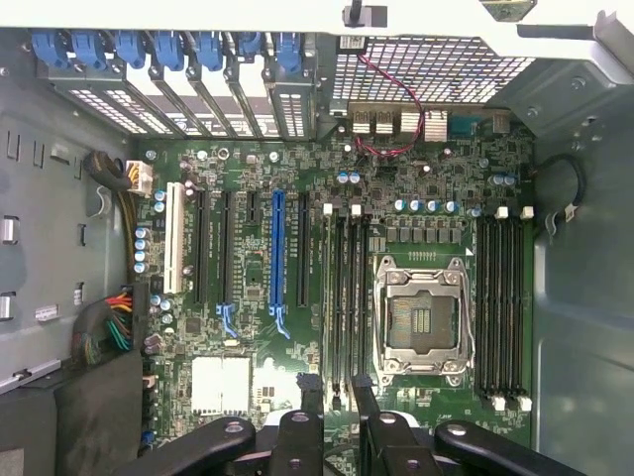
- Tell me the distance from the viewpoint to the socket at (x=420, y=317). (in metres) Round it.
= 0.32
- How far does the camera sit from point (x=132, y=327)? (in metres) Round it.
= 0.30
- Measure point (x=430, y=35) to the socket at (x=420, y=317), straight line. (in metres) Round it.
= 0.21
- Which has the larger distance to the camera, point (x=39, y=168) or point (x=478, y=305)?
= point (x=478, y=305)
- I'd like the distance from the camera to point (x=578, y=438). (in metres) Round it.
= 0.26
